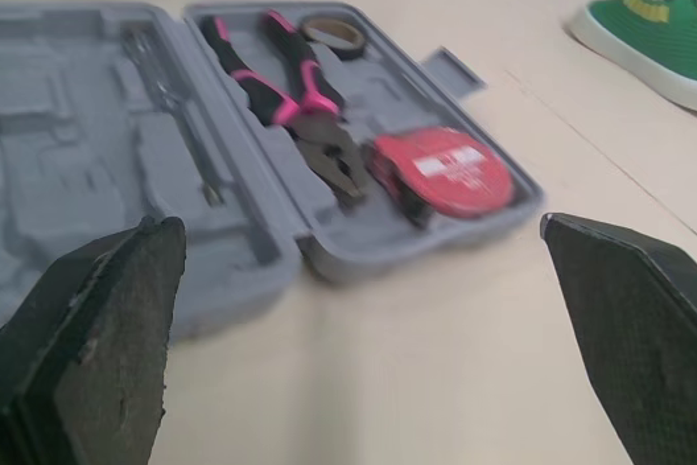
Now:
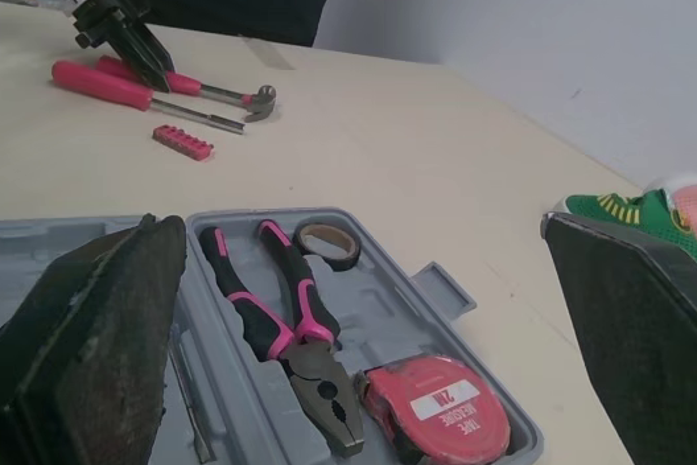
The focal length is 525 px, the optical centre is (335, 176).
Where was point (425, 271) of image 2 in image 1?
[434, 56]
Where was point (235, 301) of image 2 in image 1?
[239, 79]
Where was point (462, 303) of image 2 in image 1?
[471, 83]
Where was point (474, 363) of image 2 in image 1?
[480, 135]
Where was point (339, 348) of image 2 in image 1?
[345, 121]
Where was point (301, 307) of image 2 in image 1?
[305, 83]
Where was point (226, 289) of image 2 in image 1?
[228, 68]
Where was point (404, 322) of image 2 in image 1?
[411, 103]
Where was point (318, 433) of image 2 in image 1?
[324, 184]
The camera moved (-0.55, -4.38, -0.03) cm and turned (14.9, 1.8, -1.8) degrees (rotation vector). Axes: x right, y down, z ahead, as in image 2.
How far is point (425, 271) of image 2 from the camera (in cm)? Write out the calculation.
Same point in image 1: (434, 56)
Lens distortion: small
Corrected for the turn = (434, 56) rotated by (-14.9, -1.8, 1.8) degrees = (416, 198)
Shift in y = 198 - 271 = -73 px
Pixels from centre = 198 - 176 = 22 px
Depth = (focal length · move down - pixels from centre · move ahead) / shift = (525 · (-4.38) - 22 · (-0.03)) / (-73) = (-2299.5 - (-0.66)) / (-73) = -2298.84 / (-73) = 31.5 cm
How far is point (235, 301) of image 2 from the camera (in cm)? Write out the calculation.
Same point in image 1: (239, 79)
Lens distortion: small
Corrected for the turn = (239, 79) rotated by (-14.9, -1.8, 1.8) degrees = (224, 213)
Shift in y = 213 - 301 = -88 px
Pixels from centre = 213 - 176 = 37 px
Depth = (focal length · move down - pixels from centre · move ahead) / shift = (525 · (-4.38) - 37 · (-0.03)) / (-88) = (-2299.5 - (-1.11)) / (-88) = -2298.39 / (-88) = 26.1 cm
